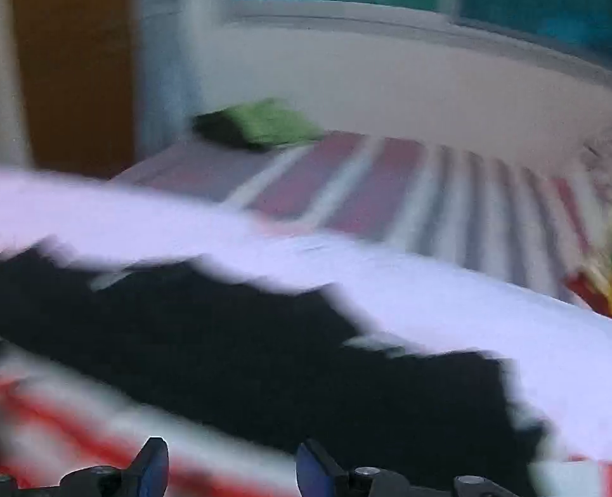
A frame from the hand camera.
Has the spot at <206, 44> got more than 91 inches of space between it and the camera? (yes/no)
No.
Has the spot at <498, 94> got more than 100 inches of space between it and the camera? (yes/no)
No.
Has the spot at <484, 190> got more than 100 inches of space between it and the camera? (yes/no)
No.
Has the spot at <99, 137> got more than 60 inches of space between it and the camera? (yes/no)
Yes.
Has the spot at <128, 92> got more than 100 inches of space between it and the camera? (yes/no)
No.
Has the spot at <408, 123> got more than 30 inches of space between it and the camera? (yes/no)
Yes.
